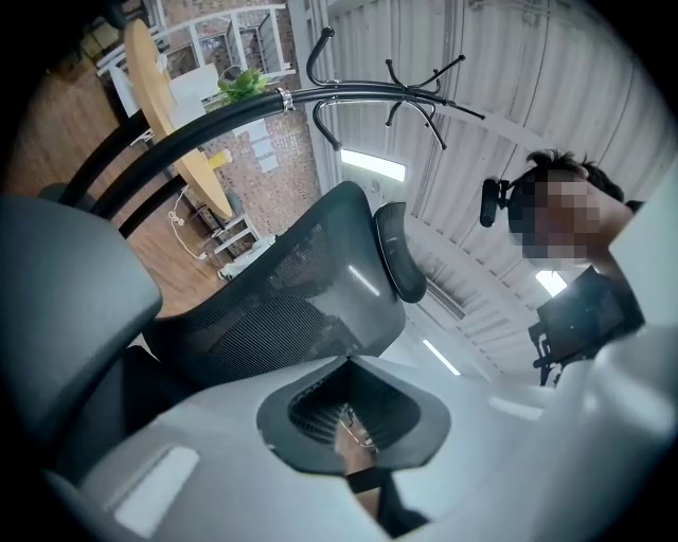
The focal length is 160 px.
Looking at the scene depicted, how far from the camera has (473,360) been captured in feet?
8.025

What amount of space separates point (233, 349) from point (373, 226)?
0.390 m

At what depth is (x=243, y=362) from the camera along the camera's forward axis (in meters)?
0.215

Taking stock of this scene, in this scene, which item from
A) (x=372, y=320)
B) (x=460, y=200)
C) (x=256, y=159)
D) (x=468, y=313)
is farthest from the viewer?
(x=468, y=313)

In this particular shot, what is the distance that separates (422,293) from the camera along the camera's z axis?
518mm

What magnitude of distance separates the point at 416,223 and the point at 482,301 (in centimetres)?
163.1

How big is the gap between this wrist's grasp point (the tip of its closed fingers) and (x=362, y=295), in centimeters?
28.7

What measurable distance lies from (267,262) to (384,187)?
281.5 centimetres

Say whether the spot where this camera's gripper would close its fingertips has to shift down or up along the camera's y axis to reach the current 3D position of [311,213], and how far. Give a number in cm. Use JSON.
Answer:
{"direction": "up", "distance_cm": 16.2}

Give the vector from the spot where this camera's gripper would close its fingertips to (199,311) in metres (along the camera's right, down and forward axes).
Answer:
(-0.206, -0.001, 0.062)

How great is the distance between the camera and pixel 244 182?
6.925 feet

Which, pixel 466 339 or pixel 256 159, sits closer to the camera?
pixel 256 159

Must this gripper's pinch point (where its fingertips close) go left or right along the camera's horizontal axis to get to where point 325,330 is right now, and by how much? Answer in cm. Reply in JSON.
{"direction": "left", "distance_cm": 4.7}

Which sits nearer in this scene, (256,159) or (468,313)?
(256,159)

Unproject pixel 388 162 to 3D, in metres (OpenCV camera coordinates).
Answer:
(0.485, -1.235, 1.535)

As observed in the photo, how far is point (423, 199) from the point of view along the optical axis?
2.057 meters

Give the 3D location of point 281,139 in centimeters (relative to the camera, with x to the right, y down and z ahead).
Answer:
(-101.6, -216.2, 202.2)

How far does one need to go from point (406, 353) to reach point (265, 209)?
4.532 metres

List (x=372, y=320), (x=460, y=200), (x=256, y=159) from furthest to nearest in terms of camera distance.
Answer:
(x=256, y=159), (x=460, y=200), (x=372, y=320)

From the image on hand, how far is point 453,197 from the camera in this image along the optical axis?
166.3 centimetres

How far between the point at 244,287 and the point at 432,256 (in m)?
2.829

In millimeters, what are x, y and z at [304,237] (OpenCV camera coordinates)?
(-69, -62, 269)

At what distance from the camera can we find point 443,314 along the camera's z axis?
2.535m

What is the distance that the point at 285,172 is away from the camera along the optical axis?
2447mm

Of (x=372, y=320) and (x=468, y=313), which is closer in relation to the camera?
(x=372, y=320)

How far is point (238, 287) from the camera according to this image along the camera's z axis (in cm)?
20.6

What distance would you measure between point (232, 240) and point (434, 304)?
355.1cm
